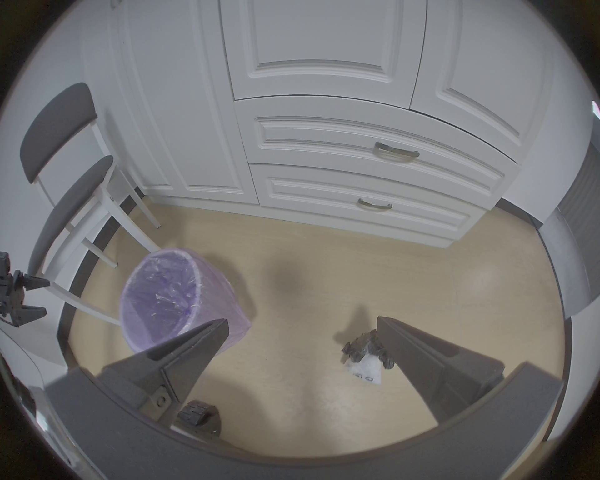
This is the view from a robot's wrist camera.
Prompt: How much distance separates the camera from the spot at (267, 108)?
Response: Its depth is about 309 millimetres.

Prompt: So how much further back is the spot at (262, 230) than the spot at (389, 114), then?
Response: 379 millimetres.

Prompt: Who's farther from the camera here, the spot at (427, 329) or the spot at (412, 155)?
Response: The spot at (427, 329), by depth.

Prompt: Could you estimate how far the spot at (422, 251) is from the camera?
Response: The camera is 558 millimetres from the spot at (422, 251).

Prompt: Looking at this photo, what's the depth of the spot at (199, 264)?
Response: I'd estimate 297 millimetres.

